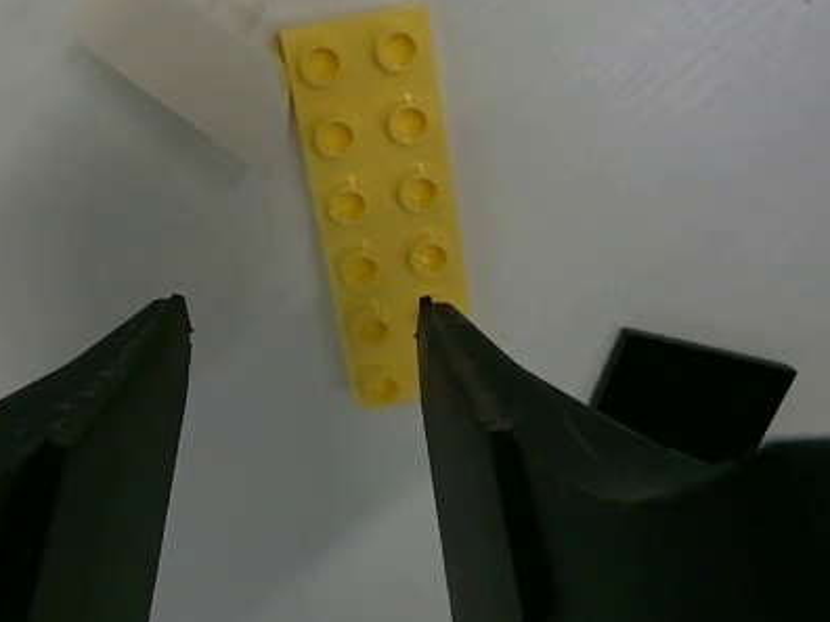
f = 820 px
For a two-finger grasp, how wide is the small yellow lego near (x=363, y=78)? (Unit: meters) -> Just about 0.031 meters.
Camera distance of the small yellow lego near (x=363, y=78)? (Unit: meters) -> It's roughly 0.176 meters from the lens.
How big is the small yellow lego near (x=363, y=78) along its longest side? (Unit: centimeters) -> Best guess, 8.2 centimeters.
